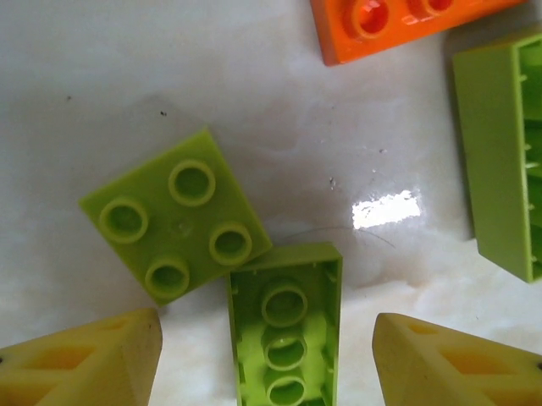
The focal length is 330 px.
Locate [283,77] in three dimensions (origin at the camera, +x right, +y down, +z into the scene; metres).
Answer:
(0.005, -0.033, 0.085)

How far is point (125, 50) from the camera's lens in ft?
0.255

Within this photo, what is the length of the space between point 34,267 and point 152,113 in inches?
2.14

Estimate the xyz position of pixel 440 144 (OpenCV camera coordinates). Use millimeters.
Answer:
(52, -18, 98)

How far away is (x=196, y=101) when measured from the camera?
8.4cm

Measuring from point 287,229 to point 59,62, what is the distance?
0.234 feet

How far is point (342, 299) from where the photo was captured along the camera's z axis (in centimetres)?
11.1

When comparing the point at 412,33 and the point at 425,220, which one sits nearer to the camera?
the point at 412,33

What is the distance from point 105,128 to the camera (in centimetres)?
8.3

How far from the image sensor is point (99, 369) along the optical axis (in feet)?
0.202

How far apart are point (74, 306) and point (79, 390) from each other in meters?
0.048

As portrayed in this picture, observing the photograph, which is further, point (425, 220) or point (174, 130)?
point (425, 220)

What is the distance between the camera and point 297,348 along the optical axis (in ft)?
0.329

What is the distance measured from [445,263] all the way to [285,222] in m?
0.059

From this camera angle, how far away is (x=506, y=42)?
0.250 feet

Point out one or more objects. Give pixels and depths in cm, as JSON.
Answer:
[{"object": "upturned green brick", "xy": [288, 296], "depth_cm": 9.5}]

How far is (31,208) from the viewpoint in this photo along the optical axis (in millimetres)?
86
